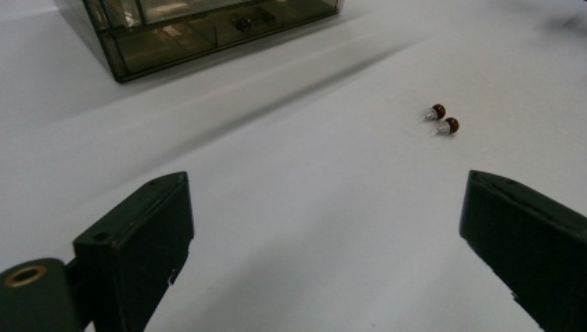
Input: Would you say the point at (x=114, y=104) sits under 5 inches away from the camera? Write 1 for yes and 0 for no.
Output: 0
Input: Quick one: depth of the point at (x=435, y=223)? Give it in inches.
Output: Roughly 6.5 inches.
Input: camera to the beads located at (x=453, y=126) distance pls
Give it in inches.
Output: Roughly 8.3 inches from the viewpoint.
Input: Tell me the distance between the beads located at (x=453, y=126) and the point at (x=435, y=223). Give it in inches.
Output: Just about 3.3 inches.
